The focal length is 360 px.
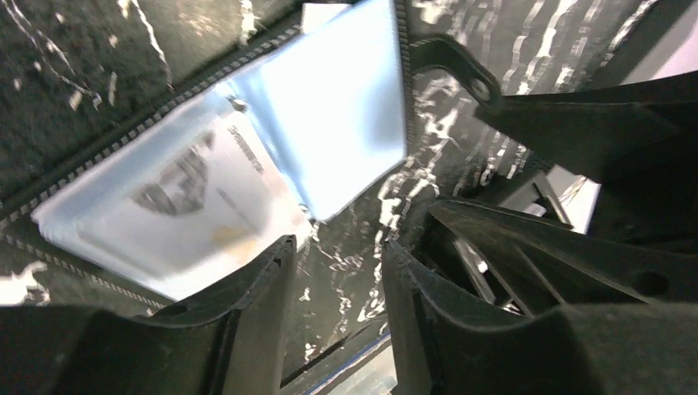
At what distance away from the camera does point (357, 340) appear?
0.411 metres

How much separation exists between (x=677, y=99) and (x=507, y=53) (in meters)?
0.106

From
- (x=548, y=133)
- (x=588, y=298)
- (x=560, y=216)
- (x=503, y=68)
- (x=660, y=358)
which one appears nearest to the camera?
(x=660, y=358)

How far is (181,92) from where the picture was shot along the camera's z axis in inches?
4.41

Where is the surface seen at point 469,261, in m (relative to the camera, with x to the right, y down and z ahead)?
(0.105, 0.050, 0.293)

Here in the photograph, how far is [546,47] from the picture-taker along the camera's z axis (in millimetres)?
251

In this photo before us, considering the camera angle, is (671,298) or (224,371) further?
(671,298)

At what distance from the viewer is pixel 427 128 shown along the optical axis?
0.716 feet

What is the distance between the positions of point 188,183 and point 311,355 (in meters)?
0.276

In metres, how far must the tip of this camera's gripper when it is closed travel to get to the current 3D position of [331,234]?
0.075

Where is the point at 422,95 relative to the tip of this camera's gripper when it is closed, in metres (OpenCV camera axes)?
(0.046, -0.075, 0.044)

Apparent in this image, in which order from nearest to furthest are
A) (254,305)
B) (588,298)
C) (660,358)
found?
(660,358) < (254,305) < (588,298)

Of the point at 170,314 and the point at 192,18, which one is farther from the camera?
the point at 192,18

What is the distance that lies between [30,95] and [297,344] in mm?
266

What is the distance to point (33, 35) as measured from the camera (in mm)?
83

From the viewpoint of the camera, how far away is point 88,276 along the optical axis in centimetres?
13.2

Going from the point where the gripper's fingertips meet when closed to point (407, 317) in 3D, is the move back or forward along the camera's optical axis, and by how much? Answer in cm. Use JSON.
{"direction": "back", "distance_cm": 4.9}

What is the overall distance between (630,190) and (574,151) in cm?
3.0

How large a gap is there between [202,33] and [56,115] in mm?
46

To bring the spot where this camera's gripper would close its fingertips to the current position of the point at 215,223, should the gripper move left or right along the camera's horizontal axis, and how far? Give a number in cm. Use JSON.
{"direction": "left", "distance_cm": 4.5}

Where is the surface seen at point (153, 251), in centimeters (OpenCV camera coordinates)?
(-6.5, 1.7, 12.1)

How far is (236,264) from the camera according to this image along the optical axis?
0.506 ft

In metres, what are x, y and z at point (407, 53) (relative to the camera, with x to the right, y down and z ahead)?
(0.030, -0.068, 0.163)

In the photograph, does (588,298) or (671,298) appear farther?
(588,298)

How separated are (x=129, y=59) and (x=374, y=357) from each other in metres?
0.502

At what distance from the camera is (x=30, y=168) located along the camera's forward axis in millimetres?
99

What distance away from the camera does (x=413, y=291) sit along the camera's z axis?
0.091m
